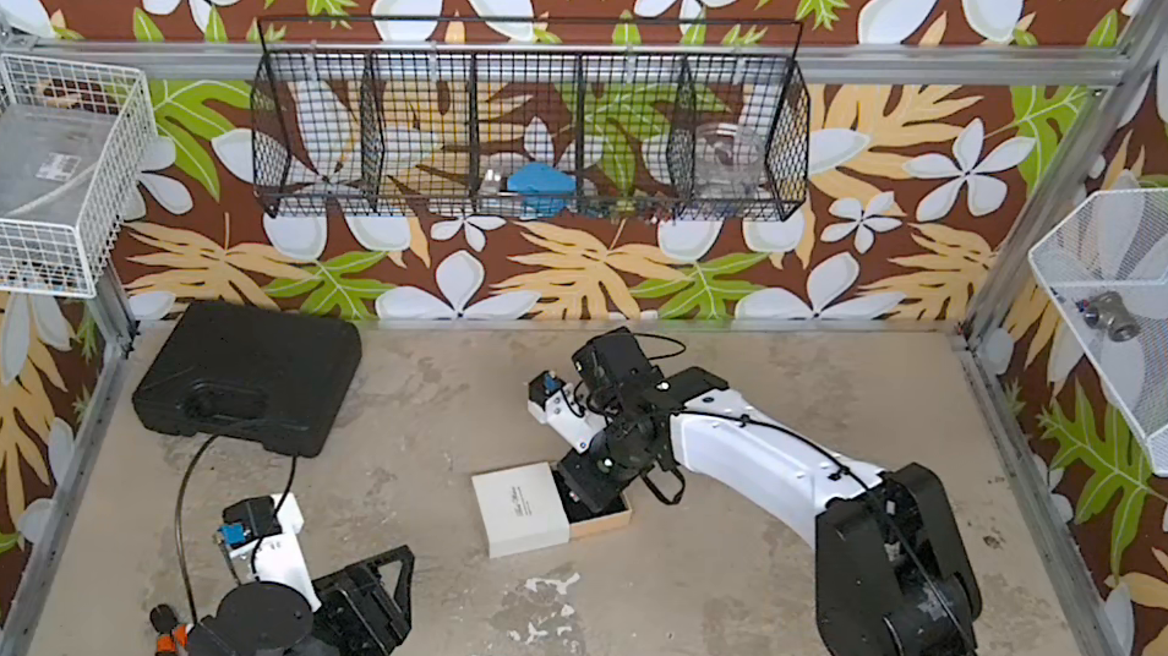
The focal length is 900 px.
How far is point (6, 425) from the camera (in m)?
0.996
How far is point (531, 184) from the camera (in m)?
0.961
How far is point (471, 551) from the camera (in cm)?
100.8
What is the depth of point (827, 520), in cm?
58.7
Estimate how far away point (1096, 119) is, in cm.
99.9
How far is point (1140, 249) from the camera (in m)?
0.963
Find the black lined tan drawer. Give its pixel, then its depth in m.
(613, 513), 1.008 m
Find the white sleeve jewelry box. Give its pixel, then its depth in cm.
(520, 507), 100.7 cm
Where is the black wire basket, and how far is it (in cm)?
(419, 115), 99.6 cm
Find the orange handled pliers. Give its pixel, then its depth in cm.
(168, 634), 93.3 cm
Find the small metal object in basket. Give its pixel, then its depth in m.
(1107, 311), 0.873 m
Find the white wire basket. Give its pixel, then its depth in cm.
(18, 168), 86.8 cm
